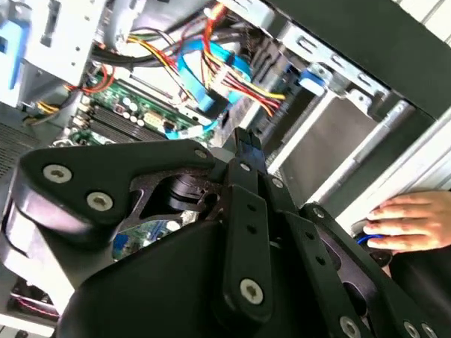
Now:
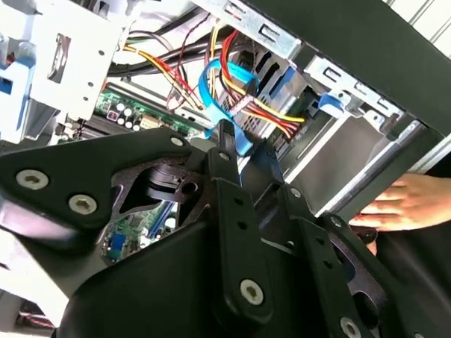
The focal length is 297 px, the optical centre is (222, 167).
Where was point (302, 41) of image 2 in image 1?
[273, 8]
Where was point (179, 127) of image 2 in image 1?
[182, 125]
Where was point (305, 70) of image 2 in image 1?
[279, 40]
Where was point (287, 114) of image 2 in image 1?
[269, 92]
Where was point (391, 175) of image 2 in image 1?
[383, 162]
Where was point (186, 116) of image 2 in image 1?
[190, 116]
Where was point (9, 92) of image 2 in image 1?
[5, 52]
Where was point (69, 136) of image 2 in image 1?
[79, 128]
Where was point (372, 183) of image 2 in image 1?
[362, 171]
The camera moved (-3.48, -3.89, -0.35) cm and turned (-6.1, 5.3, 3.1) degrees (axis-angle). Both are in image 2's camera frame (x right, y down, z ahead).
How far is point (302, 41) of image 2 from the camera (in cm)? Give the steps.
Match in image 1: (273, 8)
Lens distortion: small
Corrected for the turn = (273, 8) rotated by (6.1, -5.3, -3.1) degrees = (238, -35)
Parallax in y = -35 - 41 = -76 px
Pixels from centre = -35 - 167 = -202 px
Depth = (focal length × move down - pixels from centre × move ahead) / parallax = (297 × (-3.89) - (-202) × (-0.35)) / (-76) = (-1155.33 - 70.7) / (-76) = -1226.03 / (-76) = 16.1 cm
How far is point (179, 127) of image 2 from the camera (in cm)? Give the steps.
Match in image 1: (182, 125)
Lens distortion: small
Corrected for the turn = (182, 125) rotated by (6.1, -5.3, -3.1) degrees = (149, 94)
Parallax in y = 94 - 127 = -33 px
Pixels from centre = 94 - 167 = -73 px
Depth = (focal length × move down - pixels from centre × move ahead) / parallax = (297 × (-3.89) - (-73) × (-0.35)) / (-33) = (-1155.33 - 25.55) / (-33) = -1180.88 / (-33) = 35.8 cm
